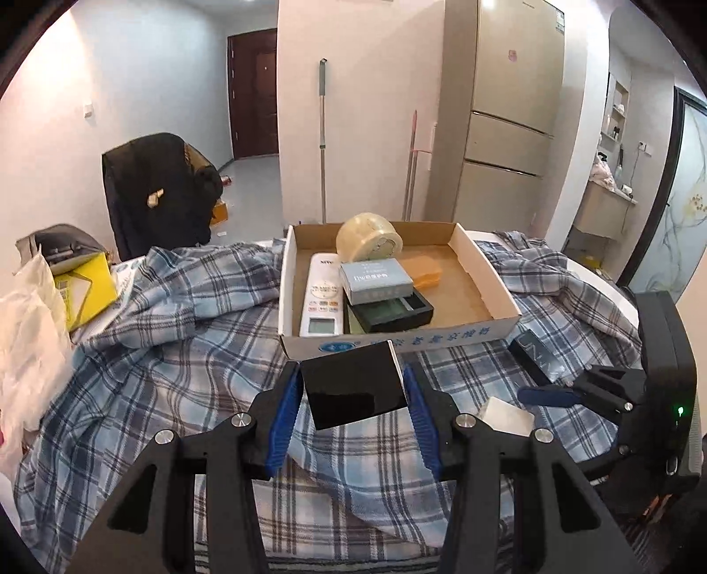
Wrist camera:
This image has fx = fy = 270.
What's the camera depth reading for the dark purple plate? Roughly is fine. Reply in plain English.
I can't spot any dark purple plate.

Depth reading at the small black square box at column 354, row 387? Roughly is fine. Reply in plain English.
4 in.

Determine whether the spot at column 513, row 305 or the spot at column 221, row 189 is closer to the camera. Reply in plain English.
The spot at column 513, row 305 sits closer.

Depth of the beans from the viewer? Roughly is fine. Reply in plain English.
The camera can't see the beans from here.

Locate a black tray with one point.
column 393, row 309

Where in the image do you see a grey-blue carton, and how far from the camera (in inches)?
column 376, row 278, 10 in

